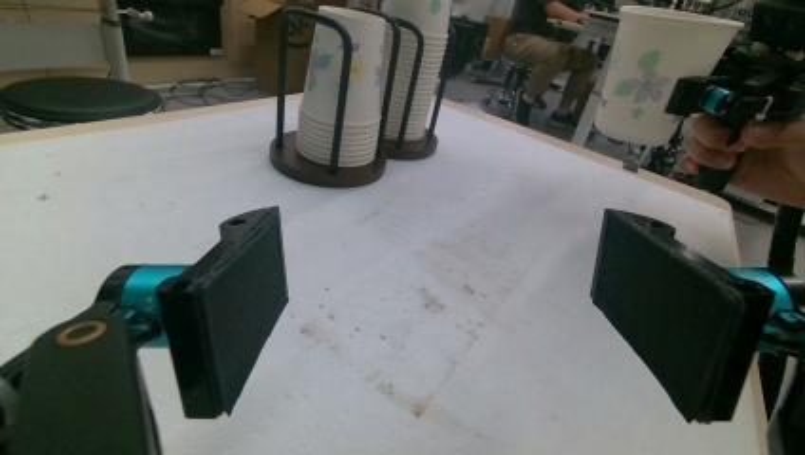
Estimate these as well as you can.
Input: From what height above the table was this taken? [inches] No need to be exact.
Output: 6
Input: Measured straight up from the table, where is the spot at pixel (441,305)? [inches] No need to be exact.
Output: 0
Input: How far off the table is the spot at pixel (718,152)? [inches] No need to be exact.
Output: 4
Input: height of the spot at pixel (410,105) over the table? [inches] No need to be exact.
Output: 2
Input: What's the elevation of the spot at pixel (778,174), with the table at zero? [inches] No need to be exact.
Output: 3
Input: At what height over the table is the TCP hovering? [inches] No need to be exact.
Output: 4
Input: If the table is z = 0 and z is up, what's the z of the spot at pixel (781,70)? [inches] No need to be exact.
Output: 6
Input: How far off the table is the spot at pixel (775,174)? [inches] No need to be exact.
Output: 3
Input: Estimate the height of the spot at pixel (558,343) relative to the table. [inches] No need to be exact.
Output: 0
